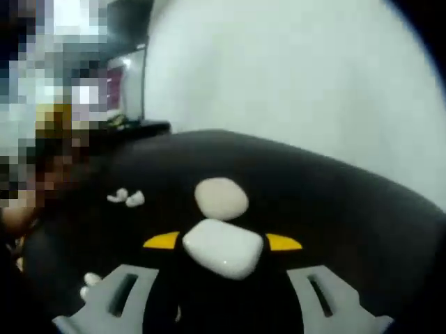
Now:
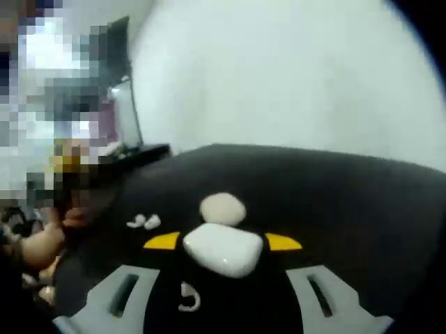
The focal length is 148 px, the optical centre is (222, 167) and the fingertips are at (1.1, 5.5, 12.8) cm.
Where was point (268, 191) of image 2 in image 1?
[272, 186]
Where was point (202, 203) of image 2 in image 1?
[198, 187]
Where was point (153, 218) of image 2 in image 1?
[137, 195]
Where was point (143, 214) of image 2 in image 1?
[126, 188]
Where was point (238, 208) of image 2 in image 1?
[239, 198]
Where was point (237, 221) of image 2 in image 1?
[238, 214]
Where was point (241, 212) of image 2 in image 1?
[242, 204]
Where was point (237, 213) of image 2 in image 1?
[238, 204]
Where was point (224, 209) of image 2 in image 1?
[223, 199]
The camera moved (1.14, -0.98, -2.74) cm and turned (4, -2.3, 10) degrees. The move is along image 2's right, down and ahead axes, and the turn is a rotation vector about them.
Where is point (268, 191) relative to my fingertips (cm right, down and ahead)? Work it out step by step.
Same point in image 1: (272, 186)
Lens distortion: small
With the camera's turn undone = (272, 186) rotated by (-4, 2.3, -10) degrees = (283, 187)
Disparity in x = 283 − 268 = 15 px
Pixels from centre = 283 − 222 = 61 px
Depth = (focal length × move right − pixels from centre × move ahead) / disparity = (148 × 1.14 − 61 × (-2.74)) / 15 = (168.72 − (-167.14)) / 15 = 335.86 / 15 = 22.4 cm
Right of the camera ≈ 7.2 cm
Down from the camera ≈ 3.8 cm
Offset = (right, down, depth) − fingertips = (7.2, 3.8, 22.4) − (1.1, 5.5, 12.8) = (6.1, -1.7, 9.6) cm
If I closed now, would that point be between the fingertips? no
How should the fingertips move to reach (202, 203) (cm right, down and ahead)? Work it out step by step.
Same point in image 1: (198, 187)
Lens distortion: small
With the camera's turn undone = (198, 187) rotated by (-4, 2.3, -10) degrees = (209, 201)
Disparity in x = 209 − 202 = 7 px, too small to triangulate
Depth by eye ≈ 19.7 cm
Right of the camera ≈ -2.8 cm
Down from the camera ≈ 4.9 cm
Offset = (right, down, depth) − fingertips = (-2.8, 4.9, 19.7) − (1.1, 5.5, 12.8) = (-3.9, -0.6, 6.9) cm
If I closed now, would that point be between the fingertips? no
